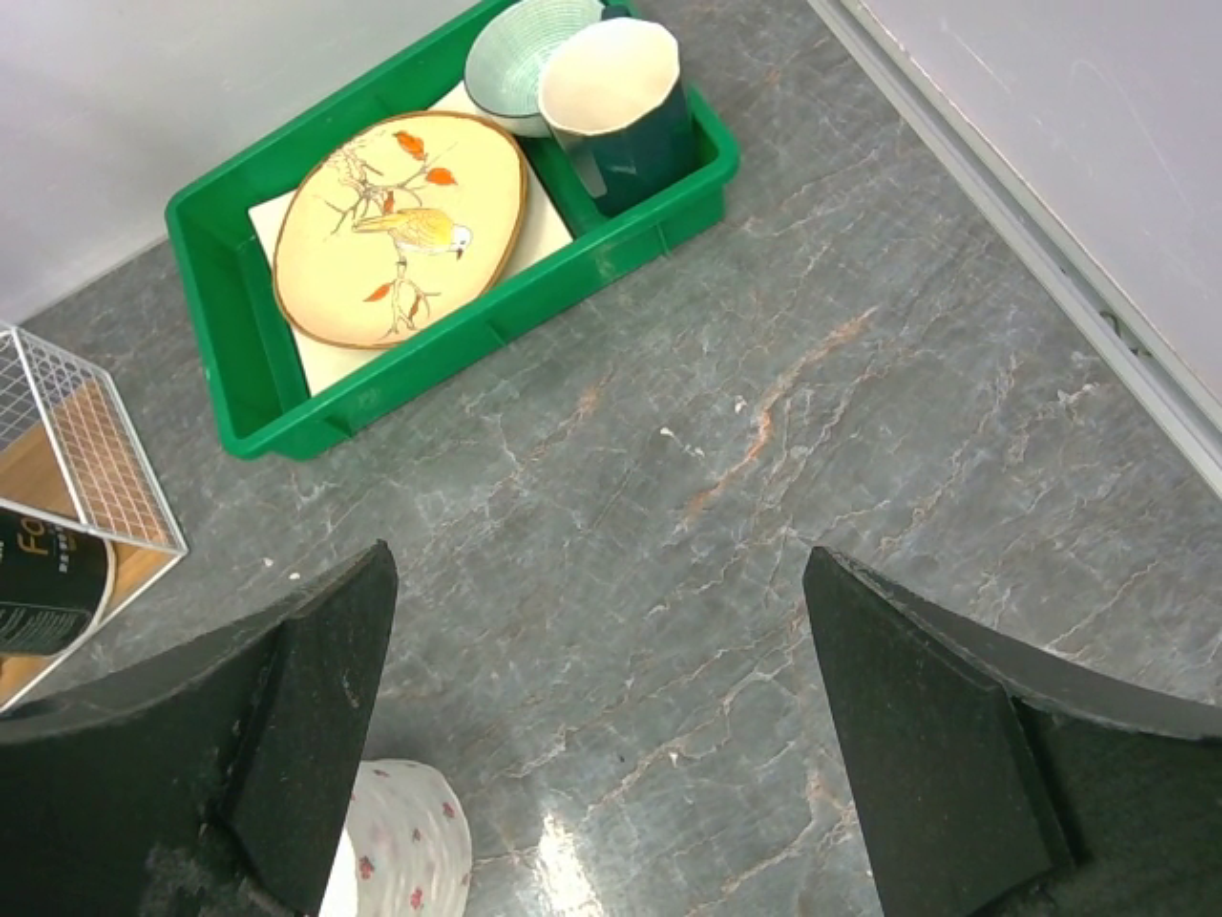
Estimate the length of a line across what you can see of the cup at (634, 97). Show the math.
True span: about 7.5 cm
Edges: (560, 143), (679, 71)
Span in the image = sqrt((679 - 560)^2 + (143 - 71)^2) = 139 px
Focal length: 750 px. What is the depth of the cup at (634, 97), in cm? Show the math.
Depth = focal length * true span / span in the image = 750 * 7.5 / 139 = 40.5 cm
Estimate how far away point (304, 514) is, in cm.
51.4
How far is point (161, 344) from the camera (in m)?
0.60
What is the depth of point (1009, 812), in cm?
7.5
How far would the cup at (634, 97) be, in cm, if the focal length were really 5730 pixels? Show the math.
Depth = focal length * true span / span in the image = 5730 * 7.5 / 139 = 309.2 cm
